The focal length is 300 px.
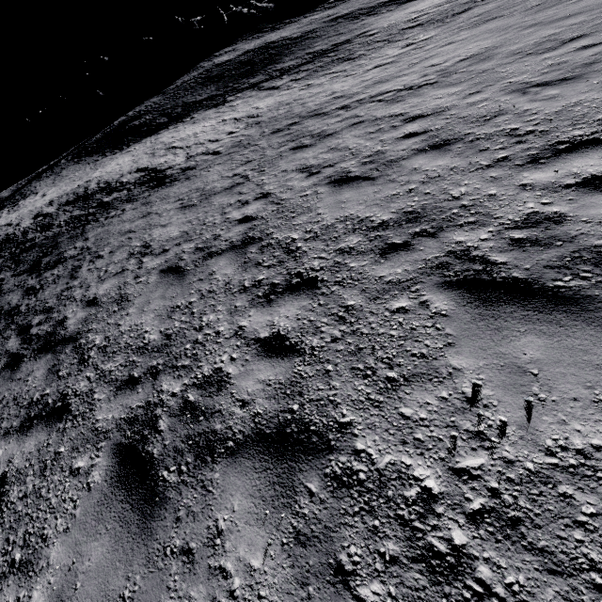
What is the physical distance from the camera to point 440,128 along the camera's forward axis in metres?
6.27

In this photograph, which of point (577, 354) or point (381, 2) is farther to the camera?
point (381, 2)

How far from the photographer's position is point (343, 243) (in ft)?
14.9

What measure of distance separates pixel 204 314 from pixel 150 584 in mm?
3101

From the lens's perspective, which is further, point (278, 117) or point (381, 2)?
point (381, 2)

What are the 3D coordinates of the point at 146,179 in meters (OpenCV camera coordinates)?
(-8.65, -6.81, 16.83)

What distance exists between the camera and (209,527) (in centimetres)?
245

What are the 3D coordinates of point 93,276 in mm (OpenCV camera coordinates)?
(-5841, -702, 8477)

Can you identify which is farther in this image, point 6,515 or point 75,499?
point 6,515

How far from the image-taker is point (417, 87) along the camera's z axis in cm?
938

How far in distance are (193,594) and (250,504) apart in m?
0.65

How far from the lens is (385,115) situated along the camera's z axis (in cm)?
848

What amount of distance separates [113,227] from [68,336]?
270 inches

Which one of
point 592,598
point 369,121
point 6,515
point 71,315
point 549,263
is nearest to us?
point 592,598

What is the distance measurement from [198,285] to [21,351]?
4997 millimetres

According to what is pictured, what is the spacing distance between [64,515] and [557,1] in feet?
61.6

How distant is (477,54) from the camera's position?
9.51 metres

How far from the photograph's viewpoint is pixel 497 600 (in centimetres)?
159

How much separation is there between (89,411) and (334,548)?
3.80m

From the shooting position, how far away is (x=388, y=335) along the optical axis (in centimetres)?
305

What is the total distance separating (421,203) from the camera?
4477 mm

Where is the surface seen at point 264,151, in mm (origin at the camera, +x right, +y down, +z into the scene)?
(-1310, -5394, 10891)

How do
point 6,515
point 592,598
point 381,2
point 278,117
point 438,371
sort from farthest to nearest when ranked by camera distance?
point 381,2 > point 278,117 > point 6,515 > point 438,371 > point 592,598
